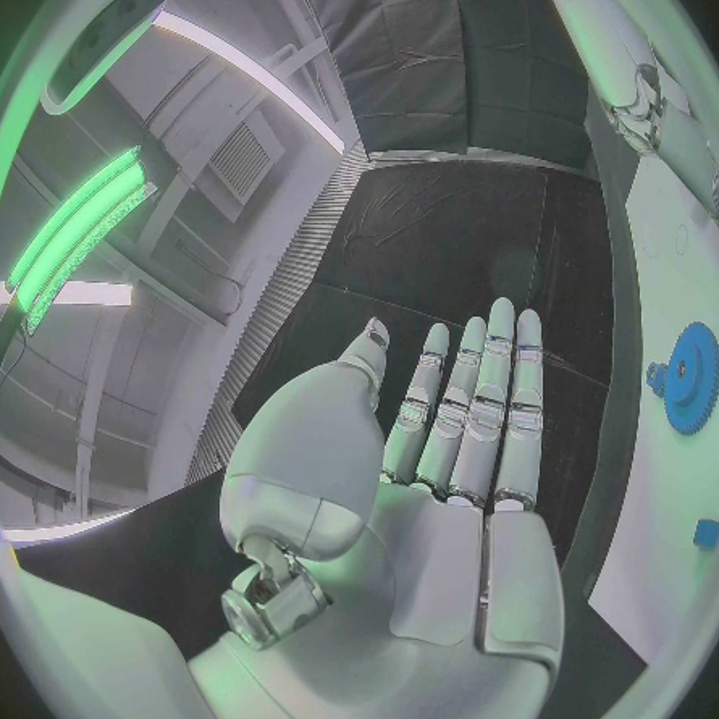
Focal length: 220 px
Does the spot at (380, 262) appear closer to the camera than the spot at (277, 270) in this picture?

Yes

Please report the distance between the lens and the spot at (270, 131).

About 155 centimetres

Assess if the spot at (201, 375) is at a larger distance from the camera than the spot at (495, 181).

Yes

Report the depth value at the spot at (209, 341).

About 158 centimetres

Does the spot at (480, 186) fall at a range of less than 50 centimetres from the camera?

No

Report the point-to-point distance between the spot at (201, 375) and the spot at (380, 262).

About 155 centimetres

